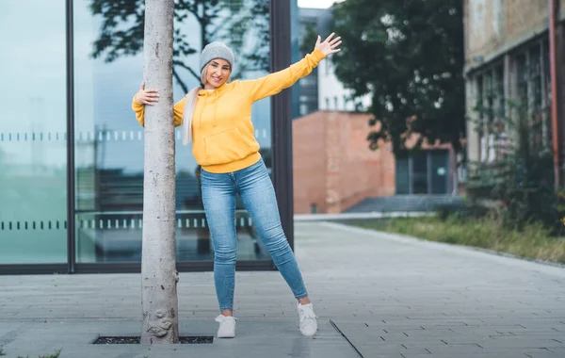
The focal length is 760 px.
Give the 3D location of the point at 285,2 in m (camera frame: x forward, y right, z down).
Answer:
(8.77, 0.04, -2.05)

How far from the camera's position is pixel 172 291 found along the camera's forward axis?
460cm

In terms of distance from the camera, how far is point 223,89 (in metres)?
4.77

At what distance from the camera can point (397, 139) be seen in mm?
23062

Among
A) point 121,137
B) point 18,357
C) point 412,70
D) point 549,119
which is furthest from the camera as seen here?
point 412,70

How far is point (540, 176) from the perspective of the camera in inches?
504

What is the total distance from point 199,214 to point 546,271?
156 inches

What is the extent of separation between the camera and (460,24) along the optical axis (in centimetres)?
2072

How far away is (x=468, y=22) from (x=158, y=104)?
605 inches

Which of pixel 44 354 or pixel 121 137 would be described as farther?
pixel 121 137

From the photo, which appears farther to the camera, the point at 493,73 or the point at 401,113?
the point at 401,113

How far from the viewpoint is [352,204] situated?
132 ft

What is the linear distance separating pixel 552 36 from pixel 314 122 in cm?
2775

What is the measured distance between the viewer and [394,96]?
22188mm

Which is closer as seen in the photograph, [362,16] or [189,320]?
[189,320]

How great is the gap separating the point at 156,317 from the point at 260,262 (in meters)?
4.25

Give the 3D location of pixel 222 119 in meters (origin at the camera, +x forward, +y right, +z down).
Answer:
(4.64, -0.37, -0.37)

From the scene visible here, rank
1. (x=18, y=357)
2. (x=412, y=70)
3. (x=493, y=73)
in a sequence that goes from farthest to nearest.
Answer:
1. (x=412, y=70)
2. (x=493, y=73)
3. (x=18, y=357)

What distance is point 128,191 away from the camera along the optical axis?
870 centimetres

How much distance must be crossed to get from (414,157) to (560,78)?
1160 inches

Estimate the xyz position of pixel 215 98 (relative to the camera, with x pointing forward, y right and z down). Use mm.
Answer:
(4730, -421, -503)

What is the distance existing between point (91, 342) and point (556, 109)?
10.9 m

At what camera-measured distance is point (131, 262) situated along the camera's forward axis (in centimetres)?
869
